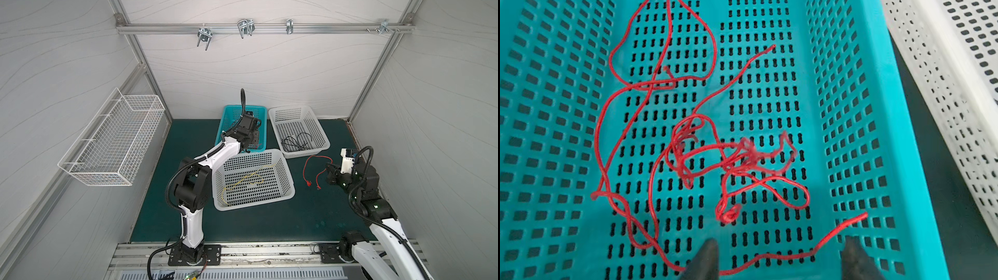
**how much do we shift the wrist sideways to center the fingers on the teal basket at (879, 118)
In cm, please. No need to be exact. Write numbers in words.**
right six centimetres

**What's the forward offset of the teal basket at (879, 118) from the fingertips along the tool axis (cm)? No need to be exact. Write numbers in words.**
eight centimetres

